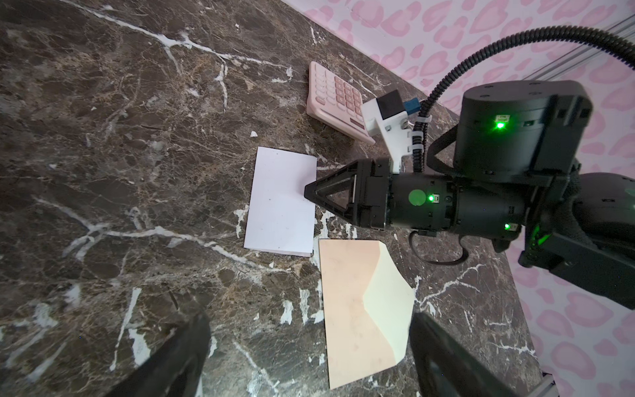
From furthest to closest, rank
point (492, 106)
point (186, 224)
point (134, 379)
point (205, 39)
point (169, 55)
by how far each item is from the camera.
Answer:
point (205, 39) > point (169, 55) > point (186, 224) > point (492, 106) > point (134, 379)

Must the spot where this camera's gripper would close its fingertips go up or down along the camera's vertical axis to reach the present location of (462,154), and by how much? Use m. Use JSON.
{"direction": "up", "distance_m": 0.084}

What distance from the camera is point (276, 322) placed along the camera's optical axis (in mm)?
245

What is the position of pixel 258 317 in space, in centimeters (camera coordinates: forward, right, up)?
(23.6, -5.4, -11.8)

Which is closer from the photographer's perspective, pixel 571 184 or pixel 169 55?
pixel 571 184

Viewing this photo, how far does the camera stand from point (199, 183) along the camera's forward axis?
244 millimetres

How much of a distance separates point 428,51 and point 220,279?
2.209 feet

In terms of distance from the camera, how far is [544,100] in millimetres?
140

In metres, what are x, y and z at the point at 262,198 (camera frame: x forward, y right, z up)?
(0.275, -0.058, 0.000)

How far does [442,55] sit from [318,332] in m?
0.678

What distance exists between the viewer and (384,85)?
0.531m

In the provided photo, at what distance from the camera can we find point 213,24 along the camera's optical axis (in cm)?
31.6

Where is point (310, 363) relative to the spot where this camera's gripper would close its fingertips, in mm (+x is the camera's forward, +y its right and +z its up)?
(157, 3, -124)

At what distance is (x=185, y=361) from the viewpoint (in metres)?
0.076

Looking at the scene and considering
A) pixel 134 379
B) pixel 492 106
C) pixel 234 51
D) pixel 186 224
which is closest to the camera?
pixel 134 379

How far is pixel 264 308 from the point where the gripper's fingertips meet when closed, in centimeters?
16.8

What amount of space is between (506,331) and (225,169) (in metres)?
0.677

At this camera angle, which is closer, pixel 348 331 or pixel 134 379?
pixel 134 379

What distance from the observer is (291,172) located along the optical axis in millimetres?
297

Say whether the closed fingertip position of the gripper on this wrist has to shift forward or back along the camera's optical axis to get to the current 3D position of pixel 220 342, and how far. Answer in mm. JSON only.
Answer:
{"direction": "forward", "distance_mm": 118}

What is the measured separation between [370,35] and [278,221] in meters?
0.492

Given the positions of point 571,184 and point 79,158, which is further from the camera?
point 79,158

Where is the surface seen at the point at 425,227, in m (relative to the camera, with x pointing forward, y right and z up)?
(0.222, 0.116, -0.028)

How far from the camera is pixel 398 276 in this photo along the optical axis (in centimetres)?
36.5

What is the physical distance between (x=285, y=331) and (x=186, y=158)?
0.209 m

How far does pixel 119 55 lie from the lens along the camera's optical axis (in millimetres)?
238

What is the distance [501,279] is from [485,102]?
606mm
